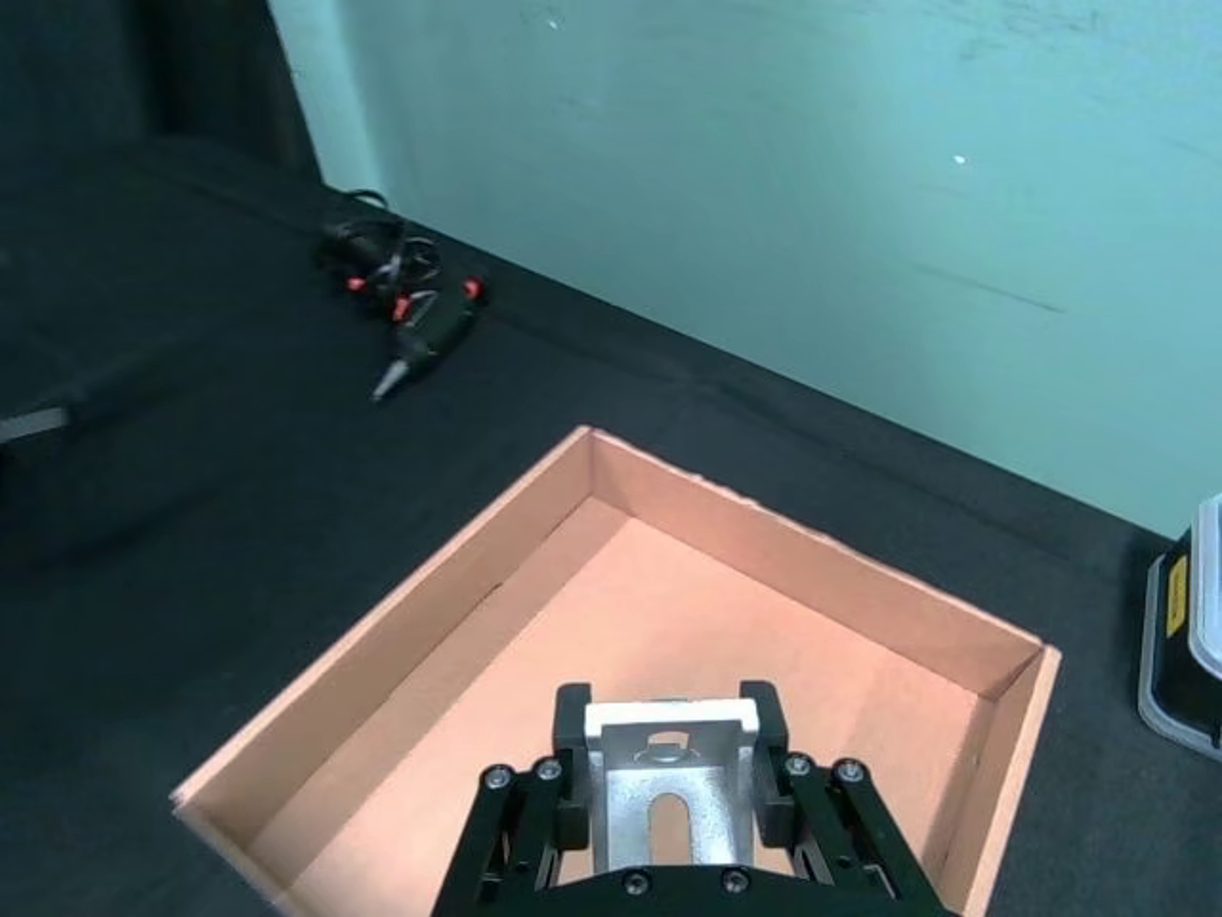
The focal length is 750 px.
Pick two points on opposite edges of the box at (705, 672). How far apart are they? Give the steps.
Physical size ≈ 24.7 cm
Opposite edges: (304, 672), (1054, 672)
Apparent size = 1054 - 304 = 750 px
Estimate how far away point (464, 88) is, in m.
0.830
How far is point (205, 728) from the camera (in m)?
0.269
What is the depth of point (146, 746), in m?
0.263
